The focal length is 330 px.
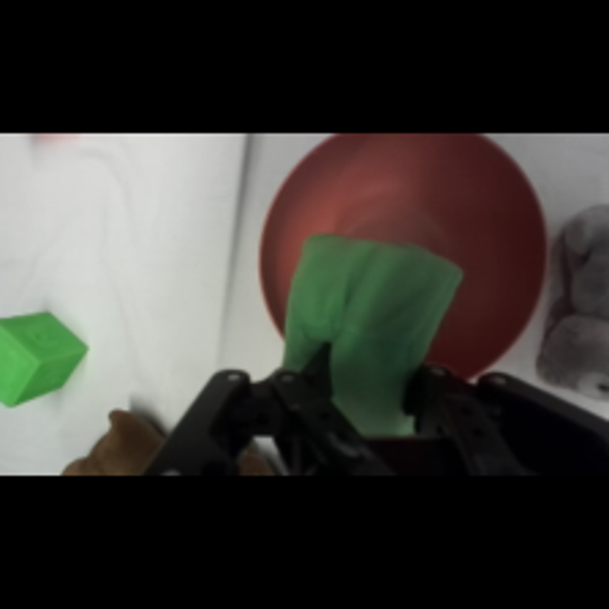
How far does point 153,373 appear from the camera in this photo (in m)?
0.31

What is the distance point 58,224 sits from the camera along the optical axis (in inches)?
12.13

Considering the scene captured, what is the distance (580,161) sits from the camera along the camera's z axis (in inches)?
9.29

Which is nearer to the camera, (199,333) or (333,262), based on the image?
(333,262)

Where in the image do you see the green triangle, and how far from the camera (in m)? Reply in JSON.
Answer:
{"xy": [371, 319], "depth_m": 0.131}

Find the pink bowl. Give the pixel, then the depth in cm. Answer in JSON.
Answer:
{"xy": [477, 232], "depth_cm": 22.9}

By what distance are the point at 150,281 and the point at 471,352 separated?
0.27m

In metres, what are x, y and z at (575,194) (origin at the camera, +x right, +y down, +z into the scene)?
(0.195, -0.083, 0.238)

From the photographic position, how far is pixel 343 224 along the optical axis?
25.8 centimetres

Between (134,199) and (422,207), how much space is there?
0.25m

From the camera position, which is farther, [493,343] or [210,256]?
[210,256]

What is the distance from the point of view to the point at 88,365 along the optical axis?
0.32m

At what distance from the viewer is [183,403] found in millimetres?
305

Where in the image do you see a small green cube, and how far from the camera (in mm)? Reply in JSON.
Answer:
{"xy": [36, 357], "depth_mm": 272}

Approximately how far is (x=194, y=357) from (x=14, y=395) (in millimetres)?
148

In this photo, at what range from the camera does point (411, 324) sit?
0.417 feet

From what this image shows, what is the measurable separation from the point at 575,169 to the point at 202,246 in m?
0.29

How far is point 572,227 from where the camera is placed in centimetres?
21.7

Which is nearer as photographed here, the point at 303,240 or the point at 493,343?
the point at 493,343

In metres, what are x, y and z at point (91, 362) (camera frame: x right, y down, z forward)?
(-0.207, 0.053, 0.317)
